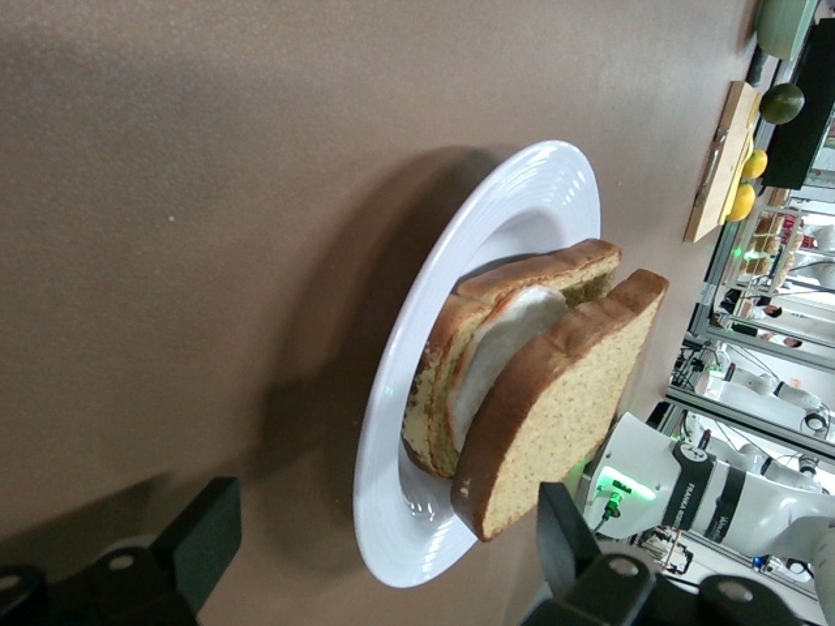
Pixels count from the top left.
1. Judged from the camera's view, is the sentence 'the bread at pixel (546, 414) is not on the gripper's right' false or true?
false
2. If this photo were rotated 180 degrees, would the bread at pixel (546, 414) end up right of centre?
no
